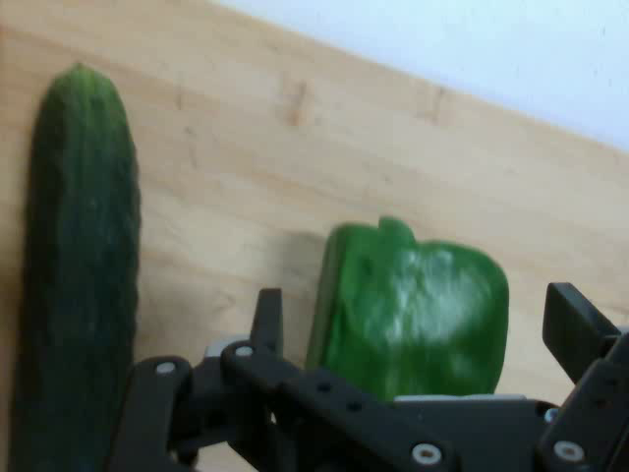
nearer item, the dark green cucumber at (x=80, y=265) vs the point at (x=191, y=20): the dark green cucumber at (x=80, y=265)
which nearer the green bell pepper at (x=413, y=316) or the point at (x=459, y=45): the green bell pepper at (x=413, y=316)
range to the point at (x=284, y=26): 29.2 cm
sensor-to-point at (x=380, y=163) distance: 27.3 cm
depth of the point at (x=79, y=227): 21.0 cm
